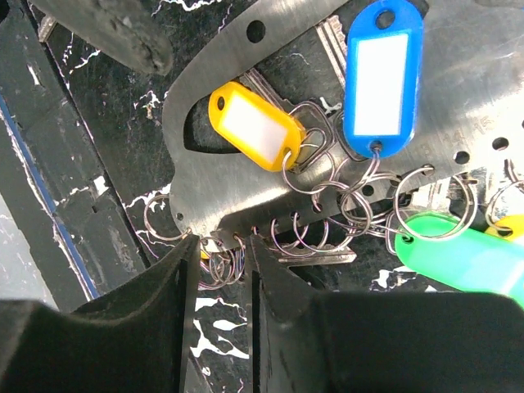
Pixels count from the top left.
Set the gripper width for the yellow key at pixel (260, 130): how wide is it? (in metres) Around 0.022 m
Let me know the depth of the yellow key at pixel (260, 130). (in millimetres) Around 139 mm
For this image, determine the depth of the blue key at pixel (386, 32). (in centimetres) Around 10.7 cm
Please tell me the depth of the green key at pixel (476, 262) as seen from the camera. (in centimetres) Around 11.4 cm
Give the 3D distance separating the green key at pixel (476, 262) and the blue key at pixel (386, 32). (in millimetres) Around 78 mm
